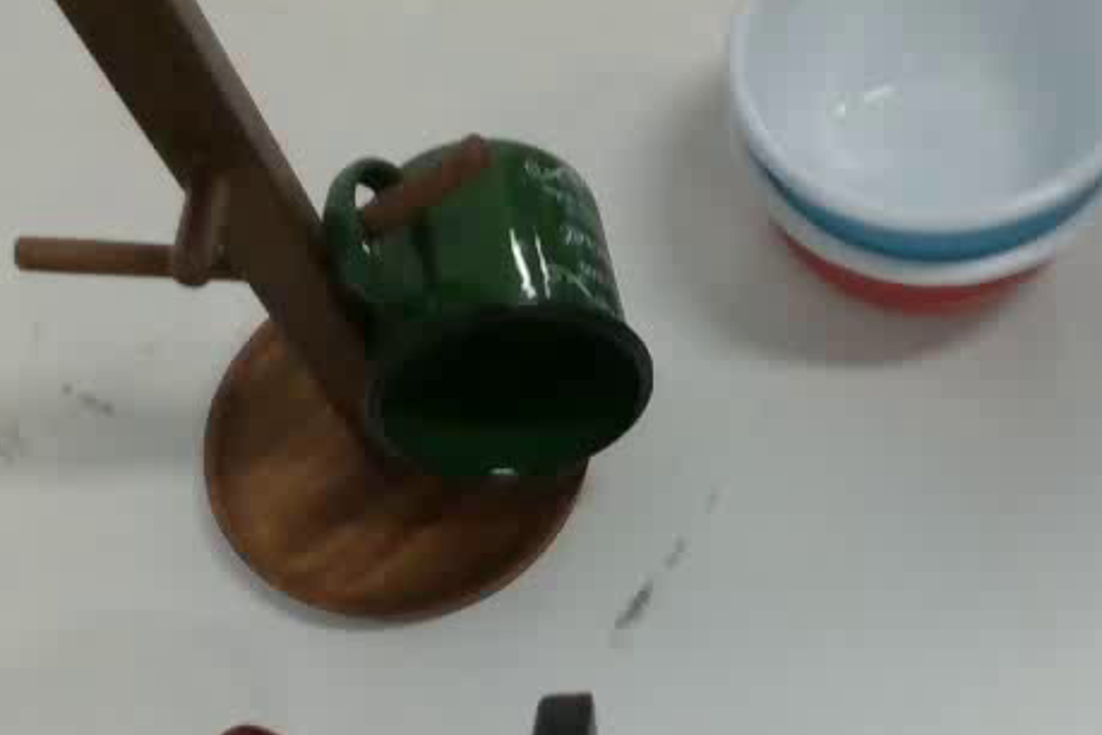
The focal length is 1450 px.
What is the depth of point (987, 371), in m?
0.552
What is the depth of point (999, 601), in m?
0.518
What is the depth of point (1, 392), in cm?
56.5
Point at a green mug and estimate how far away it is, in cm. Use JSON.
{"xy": [510, 366], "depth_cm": 48.8}
